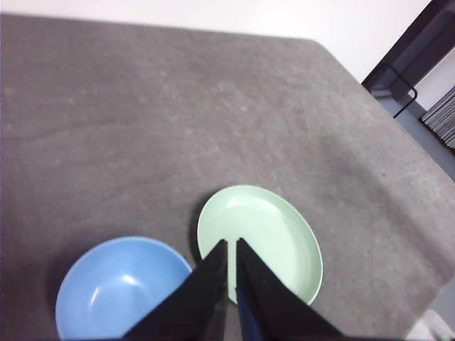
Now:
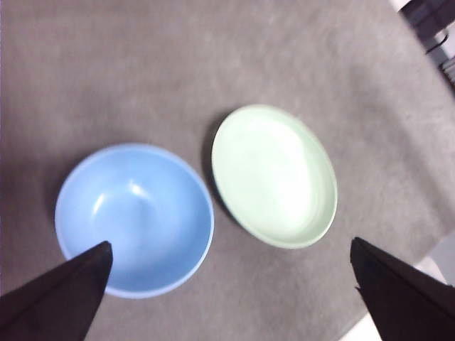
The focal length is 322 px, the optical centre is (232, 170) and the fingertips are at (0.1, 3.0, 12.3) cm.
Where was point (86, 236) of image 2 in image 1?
[84, 328]
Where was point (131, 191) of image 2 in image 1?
[124, 280]
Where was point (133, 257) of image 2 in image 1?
out of view
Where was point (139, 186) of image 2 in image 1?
[130, 274]
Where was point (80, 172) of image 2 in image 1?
[77, 270]
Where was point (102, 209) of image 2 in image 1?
[98, 300]
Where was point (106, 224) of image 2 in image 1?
[101, 314]
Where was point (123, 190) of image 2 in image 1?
[116, 280]
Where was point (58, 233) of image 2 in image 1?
[59, 329]
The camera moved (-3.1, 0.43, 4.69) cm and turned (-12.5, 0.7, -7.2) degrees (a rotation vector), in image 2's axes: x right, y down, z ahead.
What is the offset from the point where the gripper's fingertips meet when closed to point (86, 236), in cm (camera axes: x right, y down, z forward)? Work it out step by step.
Match in image 1: (84, 328)
Lens distortion: small
Without the rotation = (84, 328) rotated by (12.5, -0.7, 7.2) degrees = (77, 231)
Disparity in x = 77 - 86 = -9 px, too small to triangulate
Estimated depth ~ 29.3 cm
Right of the camera = (x - centre x) * depth / focal length = (86 - 232) * 29.3 / 322 = -13.3 cm
Down from the camera = (y - centre y) * depth / focal length = (236 - 170) * 29.3 / 322 = 6.0 cm
From the fingertips = (right, down, depth) - fingertips = (-13.3, 6.0, 29.3) - (0.1, 3.0, 12.3) = (-13.4, 3.0, 17.0) cm
Would the fingertips close on that exact spot? no
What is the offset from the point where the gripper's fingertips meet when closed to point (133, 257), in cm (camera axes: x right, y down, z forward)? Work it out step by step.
Match in image 1: out of view, so can't triangulate
Estimated depth ~ 31.5 cm
Right of the camera = (x - centre x) * depth / focal length = (133 - 232) * 31.5 / 322 = -9.7 cm
Down from the camera = (y - centre y) * depth / focal length = (257 - 170) * 31.5 / 322 = 8.5 cm
From the fingertips = (right, down, depth) - fingertips = (-9.7, 8.5, 31.5) - (0.1, 3.0, 12.3) = (-9.8, 5.5, 19.2) cm
Would the fingertips close on that exact spot? no
